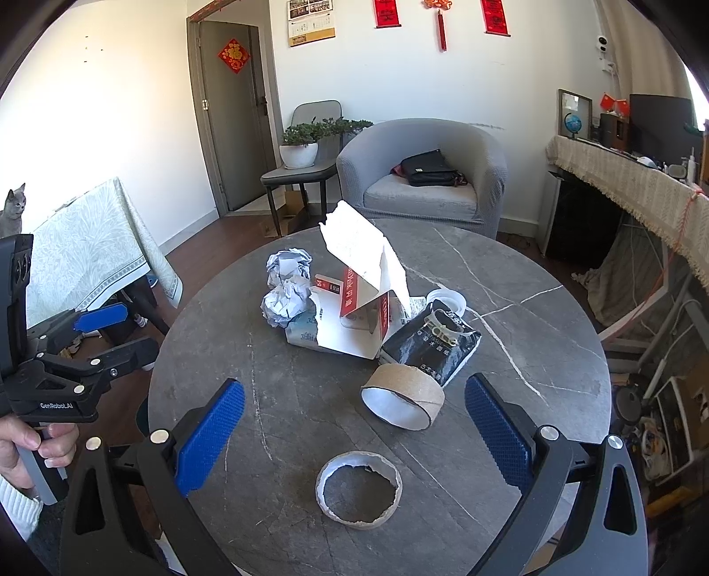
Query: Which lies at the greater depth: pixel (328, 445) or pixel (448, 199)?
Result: Pixel (448, 199).
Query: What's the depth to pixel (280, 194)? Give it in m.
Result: 2.562 meters.
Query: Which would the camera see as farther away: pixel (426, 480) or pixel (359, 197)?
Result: Pixel (359, 197).
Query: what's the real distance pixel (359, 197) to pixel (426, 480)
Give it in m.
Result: 1.116 meters.
